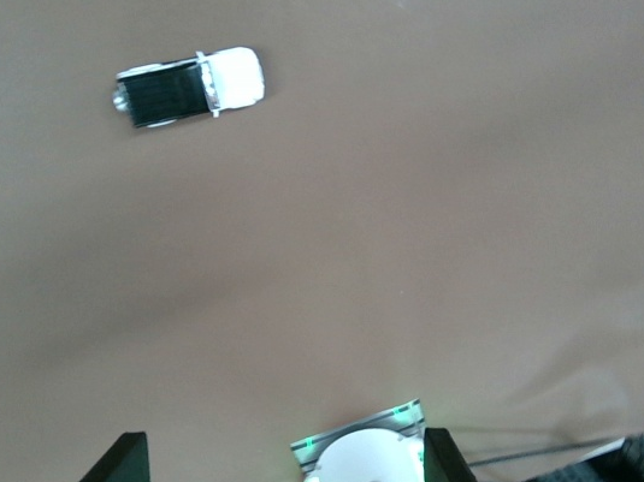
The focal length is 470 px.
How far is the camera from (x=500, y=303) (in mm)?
614

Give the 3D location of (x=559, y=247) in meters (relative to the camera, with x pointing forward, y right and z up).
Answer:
(0.595, 0.302, -0.008)

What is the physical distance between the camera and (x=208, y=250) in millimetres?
521

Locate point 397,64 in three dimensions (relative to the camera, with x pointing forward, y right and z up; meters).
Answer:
(0.477, 0.076, 0.177)

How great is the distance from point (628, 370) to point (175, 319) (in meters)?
0.67

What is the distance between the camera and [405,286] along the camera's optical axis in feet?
1.91

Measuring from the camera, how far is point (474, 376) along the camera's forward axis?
25.93 inches

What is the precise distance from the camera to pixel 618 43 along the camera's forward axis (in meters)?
0.51

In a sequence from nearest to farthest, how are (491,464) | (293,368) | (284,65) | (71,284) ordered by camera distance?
(284,65)
(71,284)
(293,368)
(491,464)

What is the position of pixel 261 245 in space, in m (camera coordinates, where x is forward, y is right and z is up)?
(0.529, -0.068, -0.006)

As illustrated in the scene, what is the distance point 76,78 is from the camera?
437 millimetres

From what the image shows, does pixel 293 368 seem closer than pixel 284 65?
No

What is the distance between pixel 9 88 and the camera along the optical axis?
0.43 m

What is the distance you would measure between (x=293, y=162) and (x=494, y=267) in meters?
0.29

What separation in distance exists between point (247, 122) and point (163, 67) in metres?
0.09

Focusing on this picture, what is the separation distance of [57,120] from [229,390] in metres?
0.37

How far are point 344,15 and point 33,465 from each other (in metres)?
0.67

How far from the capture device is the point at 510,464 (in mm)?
746

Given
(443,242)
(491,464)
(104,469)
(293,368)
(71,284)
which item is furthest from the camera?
(491,464)

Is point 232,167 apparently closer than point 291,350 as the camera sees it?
Yes

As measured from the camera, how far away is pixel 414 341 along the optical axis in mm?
618

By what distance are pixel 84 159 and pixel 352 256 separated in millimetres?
303

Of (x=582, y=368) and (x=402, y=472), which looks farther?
(x=582, y=368)
